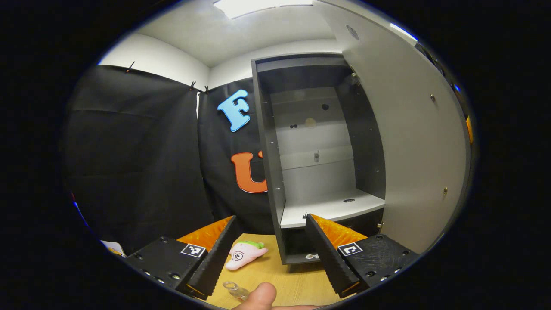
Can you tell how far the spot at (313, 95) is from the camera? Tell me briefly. I'd say 62.0 centimeters.
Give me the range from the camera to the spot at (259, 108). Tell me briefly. It's roughly 34.9 centimeters from the lens.
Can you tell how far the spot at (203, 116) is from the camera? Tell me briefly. Somewhere near 90.8 centimeters.
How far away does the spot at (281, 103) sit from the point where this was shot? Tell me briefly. It's roughly 65.5 centimeters from the lens.
